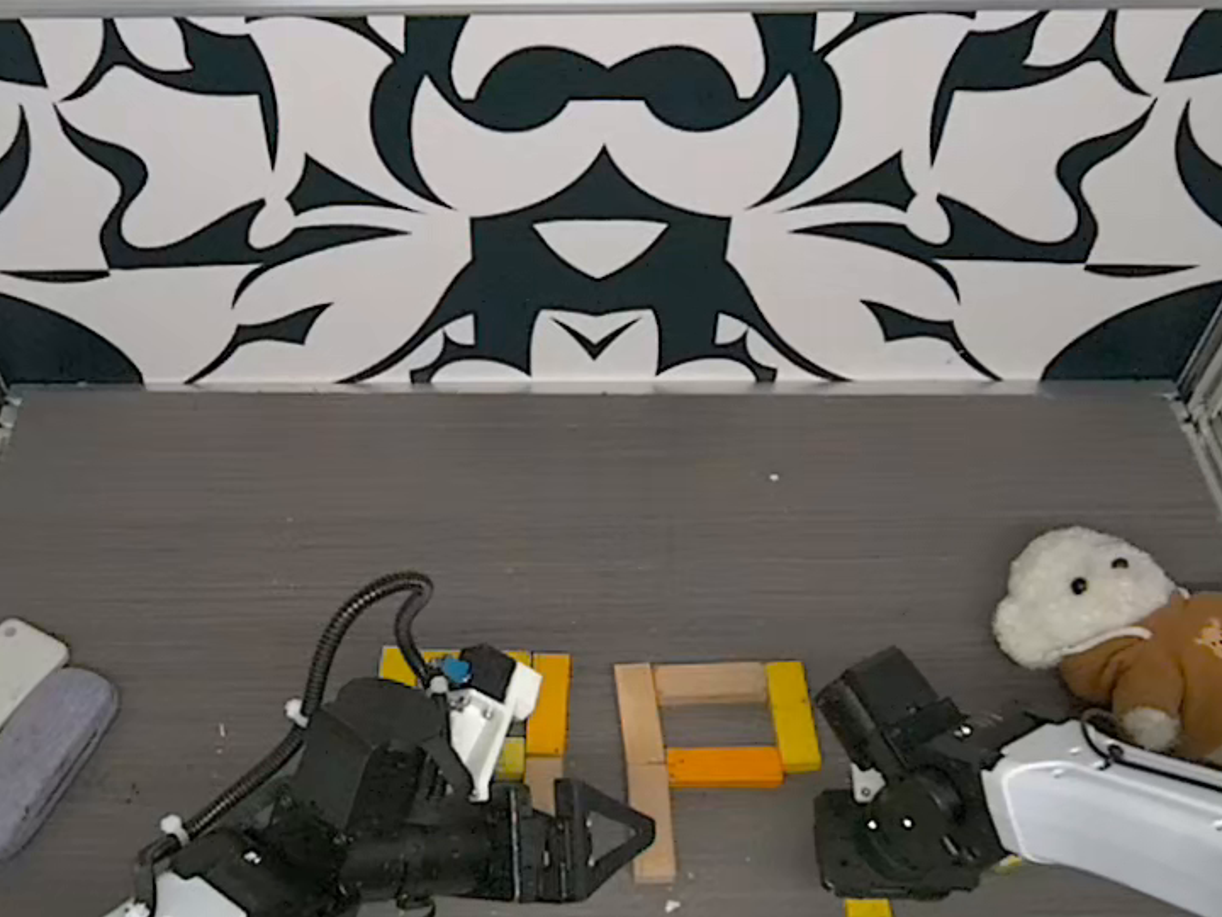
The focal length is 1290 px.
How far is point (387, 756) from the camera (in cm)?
64.9
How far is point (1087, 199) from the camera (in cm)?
112.1
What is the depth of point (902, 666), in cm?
77.0
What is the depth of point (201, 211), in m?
1.12
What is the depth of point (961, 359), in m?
1.26
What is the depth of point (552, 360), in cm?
125.3
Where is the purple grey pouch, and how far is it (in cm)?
(9, 790), 93.4 cm
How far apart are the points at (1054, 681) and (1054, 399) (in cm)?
35.5
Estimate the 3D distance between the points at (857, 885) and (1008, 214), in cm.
63.5
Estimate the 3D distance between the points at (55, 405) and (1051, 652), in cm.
92.5
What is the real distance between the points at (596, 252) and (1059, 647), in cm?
51.6
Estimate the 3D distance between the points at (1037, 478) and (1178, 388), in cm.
21.4
